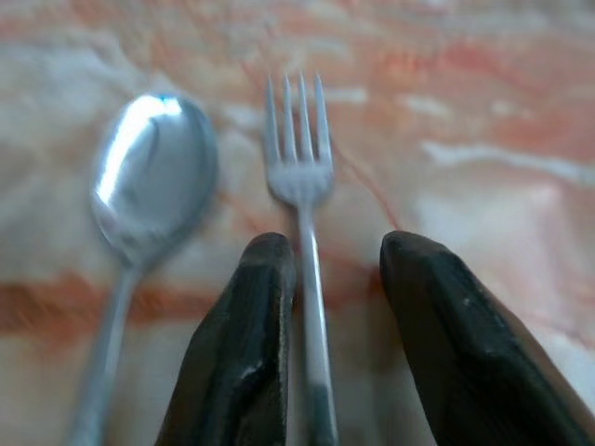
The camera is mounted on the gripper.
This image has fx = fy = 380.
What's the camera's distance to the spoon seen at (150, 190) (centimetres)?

The distance between the lens and the spoon seen at (150, 190) is 11.8 centimetres.

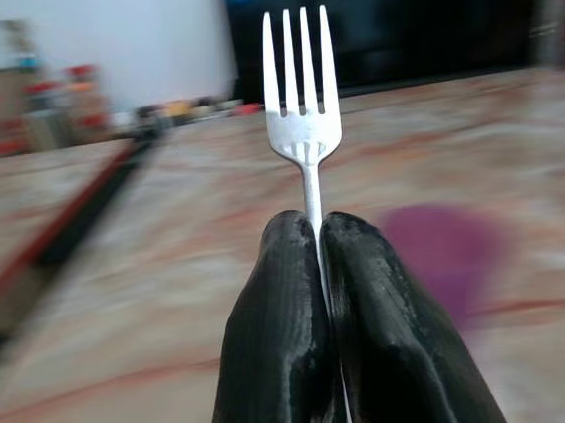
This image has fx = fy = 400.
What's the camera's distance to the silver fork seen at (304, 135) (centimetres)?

The distance between the lens and the silver fork seen at (304, 135) is 12.4 centimetres.

